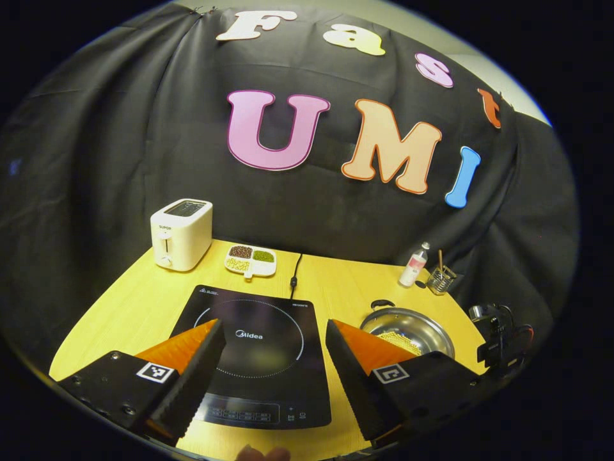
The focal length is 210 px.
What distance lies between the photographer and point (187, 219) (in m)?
0.44

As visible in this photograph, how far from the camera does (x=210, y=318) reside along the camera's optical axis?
303 mm

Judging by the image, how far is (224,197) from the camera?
616 mm

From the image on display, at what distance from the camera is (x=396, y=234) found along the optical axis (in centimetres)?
73.1

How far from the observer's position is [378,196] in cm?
65.7

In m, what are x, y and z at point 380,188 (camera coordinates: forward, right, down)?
(0.644, 0.251, -0.158)

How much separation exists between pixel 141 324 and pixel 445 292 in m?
0.96

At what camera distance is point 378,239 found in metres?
0.73

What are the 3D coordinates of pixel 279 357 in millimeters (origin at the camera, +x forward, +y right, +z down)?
(268, -36, 231)

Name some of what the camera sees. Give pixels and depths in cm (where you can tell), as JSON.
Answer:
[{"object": "induction cooktop", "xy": [256, 352], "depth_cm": 26.6}, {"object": "toaster", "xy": [181, 233], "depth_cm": 41.0}, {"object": "bottle", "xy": [412, 266], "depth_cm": 63.0}, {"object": "small glass holder", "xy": [440, 280]}, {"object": "pot", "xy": [410, 327], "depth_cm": 40.9}, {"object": "table", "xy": [135, 307], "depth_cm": 29.0}]

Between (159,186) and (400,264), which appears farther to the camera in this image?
(400,264)

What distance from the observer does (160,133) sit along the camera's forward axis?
0.48m

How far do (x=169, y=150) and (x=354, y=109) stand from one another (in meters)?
0.61

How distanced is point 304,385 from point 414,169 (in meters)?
0.73

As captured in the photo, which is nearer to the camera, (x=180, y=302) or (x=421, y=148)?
(x=180, y=302)

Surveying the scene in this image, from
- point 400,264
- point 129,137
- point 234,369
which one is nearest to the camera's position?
point 234,369

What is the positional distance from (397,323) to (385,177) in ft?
1.60

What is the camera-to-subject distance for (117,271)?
536mm
